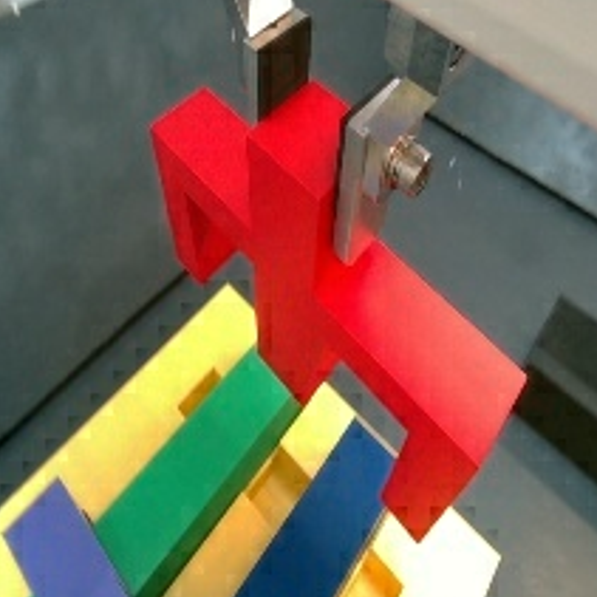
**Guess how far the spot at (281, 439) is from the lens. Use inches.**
~11.5 in.

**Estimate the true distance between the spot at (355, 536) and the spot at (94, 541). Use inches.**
~5.1 in.

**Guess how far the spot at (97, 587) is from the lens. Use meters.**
~0.172 m.

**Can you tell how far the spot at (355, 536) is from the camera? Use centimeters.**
~23.5 cm.

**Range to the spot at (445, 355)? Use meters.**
~0.142 m.

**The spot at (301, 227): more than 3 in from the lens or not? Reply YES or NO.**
YES.

